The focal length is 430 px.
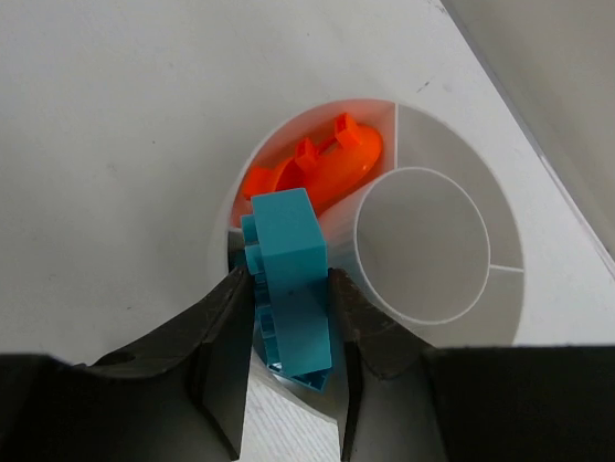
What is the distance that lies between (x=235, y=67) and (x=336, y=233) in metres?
0.171

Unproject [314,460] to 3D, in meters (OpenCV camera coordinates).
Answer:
(0.004, 0.135, 0.253)

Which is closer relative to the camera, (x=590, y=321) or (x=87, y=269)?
(x=87, y=269)

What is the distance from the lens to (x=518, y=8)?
13.57 inches

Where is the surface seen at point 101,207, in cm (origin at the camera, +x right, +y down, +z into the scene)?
(-11.6, -1.3, 24.2)

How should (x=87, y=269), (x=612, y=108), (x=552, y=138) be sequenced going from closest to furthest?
(x=87, y=269) < (x=612, y=108) < (x=552, y=138)

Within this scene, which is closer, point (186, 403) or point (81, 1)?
point (186, 403)

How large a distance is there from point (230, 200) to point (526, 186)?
0.914ft

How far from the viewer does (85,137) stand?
0.247 m

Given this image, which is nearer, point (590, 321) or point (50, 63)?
point (50, 63)

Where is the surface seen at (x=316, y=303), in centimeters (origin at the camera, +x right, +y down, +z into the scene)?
(0.3, 2.4, 14.5)

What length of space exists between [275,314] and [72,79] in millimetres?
203

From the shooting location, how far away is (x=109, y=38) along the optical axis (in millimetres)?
263

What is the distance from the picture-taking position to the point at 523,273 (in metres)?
0.208

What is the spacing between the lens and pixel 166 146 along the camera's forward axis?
0.857 ft

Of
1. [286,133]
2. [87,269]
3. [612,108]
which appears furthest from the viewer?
[612,108]

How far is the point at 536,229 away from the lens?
13.69 inches

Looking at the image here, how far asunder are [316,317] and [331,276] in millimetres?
23

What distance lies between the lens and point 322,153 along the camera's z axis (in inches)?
8.27

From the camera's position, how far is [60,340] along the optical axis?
0.223m

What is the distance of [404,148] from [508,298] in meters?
0.089

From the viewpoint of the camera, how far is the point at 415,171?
171 mm

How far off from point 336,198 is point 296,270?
3.01 inches
